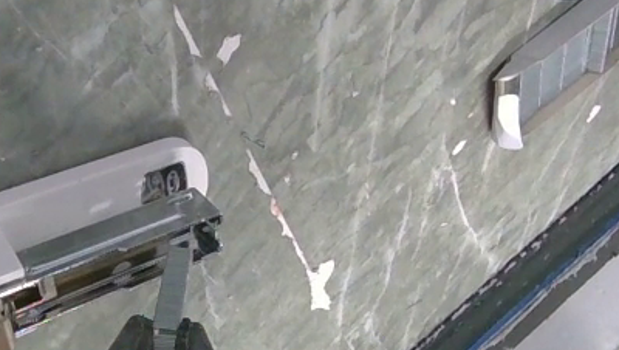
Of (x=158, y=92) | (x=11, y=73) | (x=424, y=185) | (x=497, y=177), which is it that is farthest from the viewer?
(x=497, y=177)

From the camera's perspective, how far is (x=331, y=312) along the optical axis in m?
0.31

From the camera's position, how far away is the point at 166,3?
0.17 meters

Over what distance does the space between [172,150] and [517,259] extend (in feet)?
0.96

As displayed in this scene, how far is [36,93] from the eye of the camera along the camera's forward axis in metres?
0.16

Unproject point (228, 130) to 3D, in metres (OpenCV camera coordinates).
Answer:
(-0.025, -0.013, 0.206)

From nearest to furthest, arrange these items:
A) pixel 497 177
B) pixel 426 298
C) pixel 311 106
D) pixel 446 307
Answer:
pixel 311 106
pixel 497 177
pixel 426 298
pixel 446 307

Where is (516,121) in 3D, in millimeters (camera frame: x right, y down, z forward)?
(81, -20, 288)

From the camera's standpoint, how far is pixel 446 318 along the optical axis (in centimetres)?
40.2

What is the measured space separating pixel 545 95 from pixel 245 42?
16.1 centimetres

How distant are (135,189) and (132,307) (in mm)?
58

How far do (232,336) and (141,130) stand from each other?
11.5 centimetres

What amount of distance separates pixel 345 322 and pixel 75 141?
0.19m

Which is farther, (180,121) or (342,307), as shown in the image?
(342,307)

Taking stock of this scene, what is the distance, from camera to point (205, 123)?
198 millimetres

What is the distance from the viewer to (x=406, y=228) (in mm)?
310

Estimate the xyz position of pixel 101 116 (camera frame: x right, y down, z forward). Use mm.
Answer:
(-55, -15, 172)

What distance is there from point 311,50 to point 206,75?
0.04 metres

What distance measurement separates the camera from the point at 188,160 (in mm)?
187

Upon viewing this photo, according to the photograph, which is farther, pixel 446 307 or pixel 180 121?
pixel 446 307

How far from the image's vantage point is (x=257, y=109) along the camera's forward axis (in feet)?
0.69

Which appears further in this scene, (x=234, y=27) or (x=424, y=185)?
(x=424, y=185)

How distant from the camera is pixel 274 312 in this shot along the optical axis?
27.7cm
